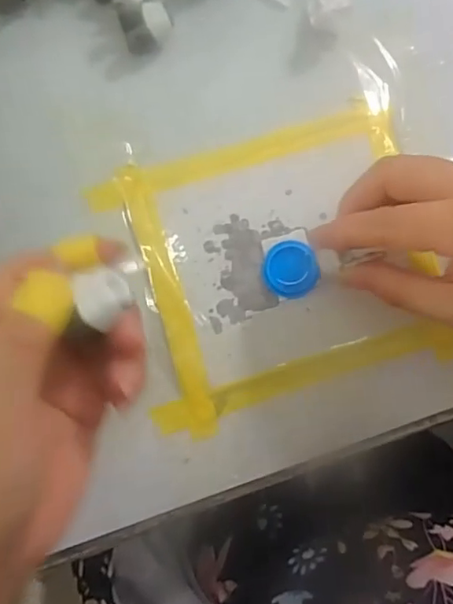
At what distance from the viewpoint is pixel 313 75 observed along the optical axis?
29.6 centimetres

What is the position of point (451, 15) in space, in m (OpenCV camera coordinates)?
(0.130, -0.167, 0.292)

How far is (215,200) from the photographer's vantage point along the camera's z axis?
29.6 centimetres

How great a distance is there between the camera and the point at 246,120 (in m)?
0.300

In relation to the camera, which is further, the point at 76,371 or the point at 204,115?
the point at 204,115

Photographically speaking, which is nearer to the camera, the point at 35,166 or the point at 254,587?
the point at 35,166

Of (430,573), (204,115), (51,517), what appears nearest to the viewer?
(51,517)

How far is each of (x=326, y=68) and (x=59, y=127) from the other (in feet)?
0.491

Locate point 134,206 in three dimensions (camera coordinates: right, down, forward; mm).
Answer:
(-47, -52, 295)

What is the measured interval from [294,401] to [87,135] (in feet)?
0.589

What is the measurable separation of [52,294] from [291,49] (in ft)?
0.639

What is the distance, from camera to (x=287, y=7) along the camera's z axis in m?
0.295

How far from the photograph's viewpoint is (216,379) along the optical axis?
0.964ft

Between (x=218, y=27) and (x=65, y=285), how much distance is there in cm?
18.5

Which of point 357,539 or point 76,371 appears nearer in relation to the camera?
point 76,371

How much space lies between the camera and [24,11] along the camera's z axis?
0.970 feet

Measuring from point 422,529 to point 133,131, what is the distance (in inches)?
10.38

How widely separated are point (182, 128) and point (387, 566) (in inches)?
9.87

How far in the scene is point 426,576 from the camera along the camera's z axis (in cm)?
27.1

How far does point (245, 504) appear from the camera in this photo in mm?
397

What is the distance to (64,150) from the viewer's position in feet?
0.966

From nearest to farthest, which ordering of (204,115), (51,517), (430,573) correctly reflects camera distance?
(51,517), (430,573), (204,115)

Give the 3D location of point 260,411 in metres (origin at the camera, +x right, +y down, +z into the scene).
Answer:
(0.019, 0.055, 0.298)
